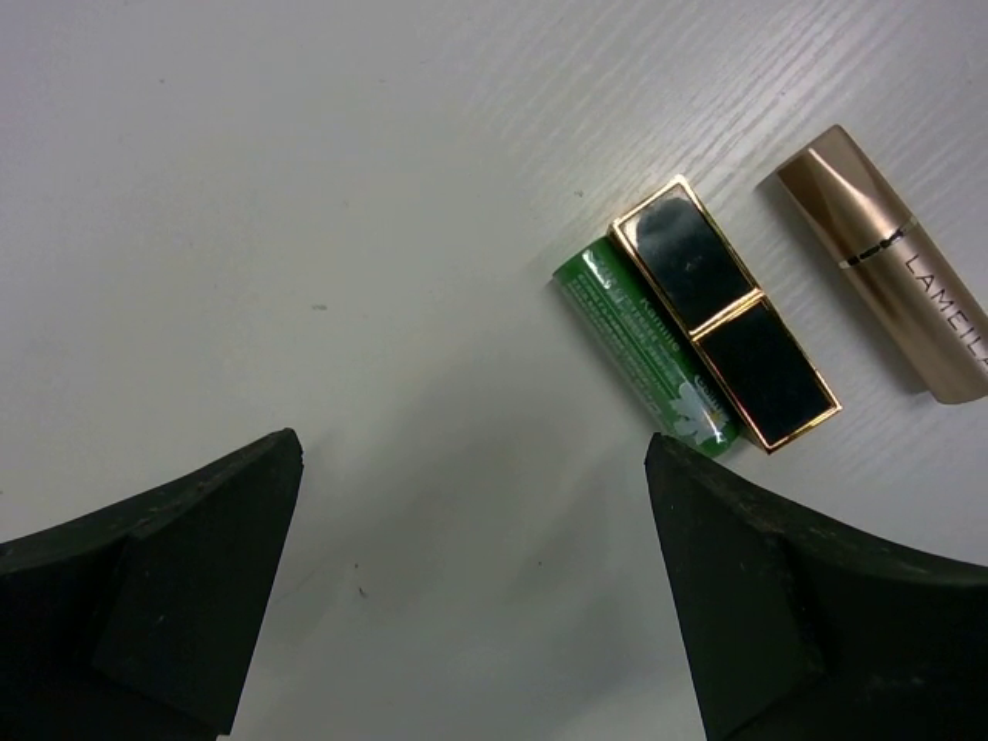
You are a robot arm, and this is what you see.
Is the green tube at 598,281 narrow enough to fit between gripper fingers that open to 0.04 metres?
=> yes
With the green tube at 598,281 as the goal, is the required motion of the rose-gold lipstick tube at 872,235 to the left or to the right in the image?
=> left
